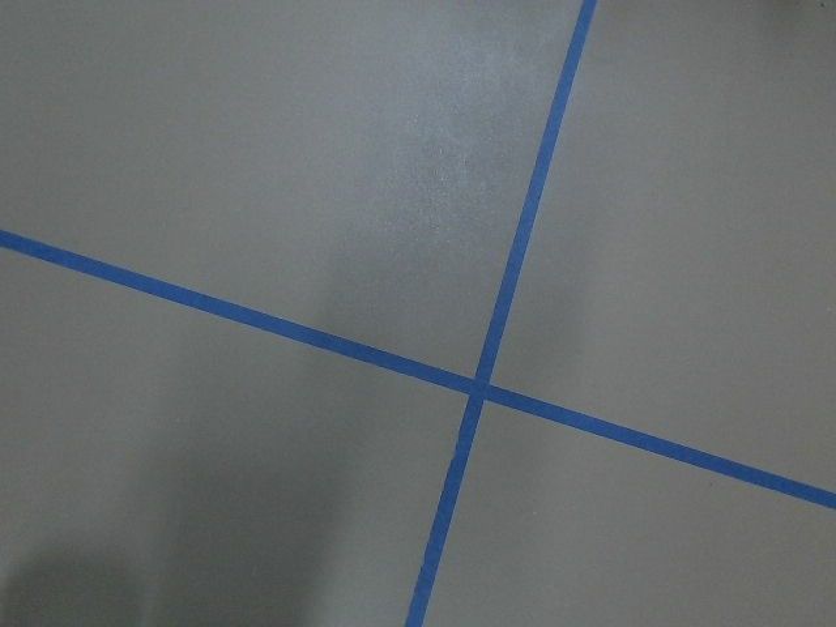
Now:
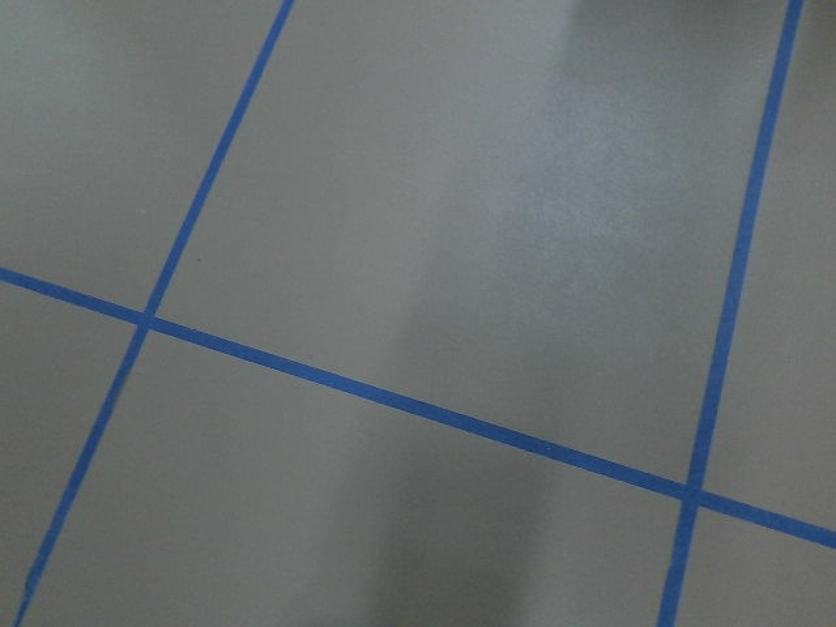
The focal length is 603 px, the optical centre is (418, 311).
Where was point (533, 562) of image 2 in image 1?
[154, 383]
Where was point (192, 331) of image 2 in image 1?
out of view
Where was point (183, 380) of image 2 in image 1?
out of view
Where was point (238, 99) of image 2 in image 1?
out of view
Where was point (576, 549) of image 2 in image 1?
[205, 368]
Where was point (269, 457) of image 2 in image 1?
out of view
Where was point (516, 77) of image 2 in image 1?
out of view
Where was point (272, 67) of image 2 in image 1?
out of view
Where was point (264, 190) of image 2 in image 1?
out of view
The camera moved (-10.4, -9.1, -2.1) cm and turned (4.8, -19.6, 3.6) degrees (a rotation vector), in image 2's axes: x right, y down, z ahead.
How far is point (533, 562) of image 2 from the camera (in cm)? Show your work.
In image 1: (154, 383)
Lens distortion: small
Corrected for the turn = (154, 383) rotated by (-4.8, 19.6, -3.6) degrees = (379, 436)
Shift in x = 379 − 533 = -154 px
Pixels from centre = 379 − 418 = -39 px
Depth = (focal length × move right − pixels from centre × move ahead) ÷ shift = (603 × (-10.4) − (-39) × (-2.1)) ÷ (-154) = (-6271.2 − 81.9) ÷ (-154) = -6353.1 ÷ (-154) = 41.3 cm
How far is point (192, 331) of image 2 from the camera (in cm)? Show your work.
In image 1: out of view, so can't triangulate
Depth ≈ 52.7 cm
